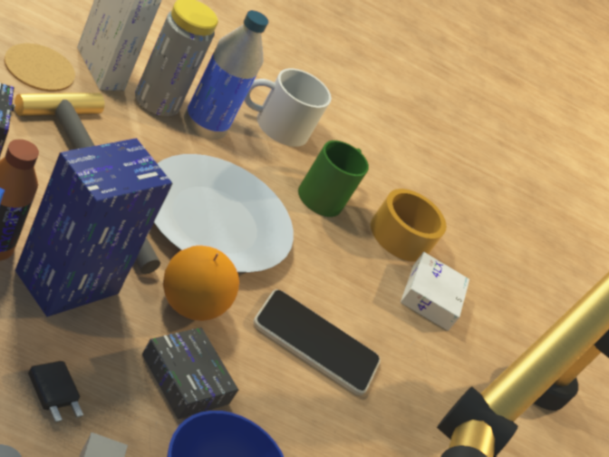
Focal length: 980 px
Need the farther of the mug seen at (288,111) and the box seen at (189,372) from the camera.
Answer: The mug
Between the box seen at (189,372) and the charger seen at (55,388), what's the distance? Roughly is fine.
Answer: 138 mm
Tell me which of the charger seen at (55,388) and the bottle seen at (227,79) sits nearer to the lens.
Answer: The charger
